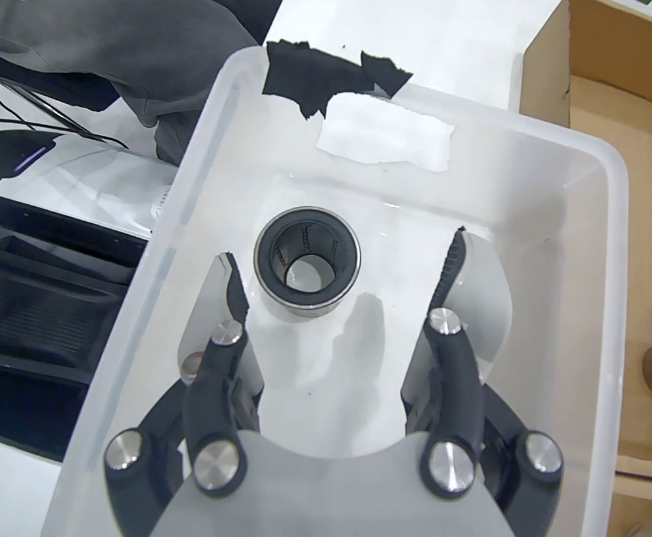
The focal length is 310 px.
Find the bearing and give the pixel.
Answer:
[299, 303]

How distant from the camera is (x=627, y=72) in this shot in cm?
23.5

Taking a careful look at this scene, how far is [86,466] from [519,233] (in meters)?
0.247

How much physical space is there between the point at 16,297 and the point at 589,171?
69.2 cm

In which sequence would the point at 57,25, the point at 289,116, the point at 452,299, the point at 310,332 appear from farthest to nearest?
the point at 57,25 > the point at 310,332 > the point at 289,116 > the point at 452,299

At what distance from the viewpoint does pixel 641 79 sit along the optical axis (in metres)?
0.236

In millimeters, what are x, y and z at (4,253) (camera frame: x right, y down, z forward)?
(-476, -21, 463)

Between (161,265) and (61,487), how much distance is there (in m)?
0.081

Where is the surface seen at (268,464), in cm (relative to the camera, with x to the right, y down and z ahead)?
(-1.1, 3.7, 6.1)

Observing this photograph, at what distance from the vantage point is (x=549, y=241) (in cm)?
16.6

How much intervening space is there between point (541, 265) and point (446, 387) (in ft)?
0.462

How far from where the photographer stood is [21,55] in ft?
1.153

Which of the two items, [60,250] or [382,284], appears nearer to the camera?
[382,284]

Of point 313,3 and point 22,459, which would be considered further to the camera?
point 22,459

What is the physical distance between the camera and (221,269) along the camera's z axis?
0.361 feet

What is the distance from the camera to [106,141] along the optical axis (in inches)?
20.02

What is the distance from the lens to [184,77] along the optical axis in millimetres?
388

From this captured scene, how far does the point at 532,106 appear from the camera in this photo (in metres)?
0.224
